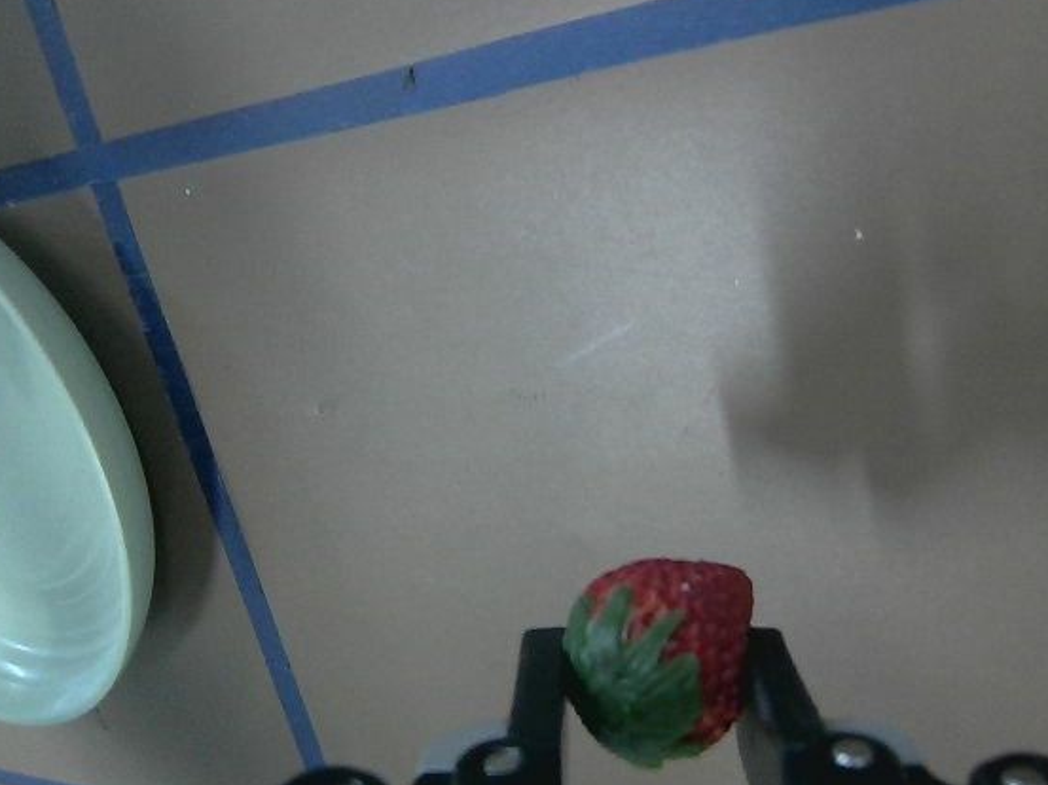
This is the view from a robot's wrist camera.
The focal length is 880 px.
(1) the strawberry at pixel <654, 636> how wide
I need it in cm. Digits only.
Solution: 2.8
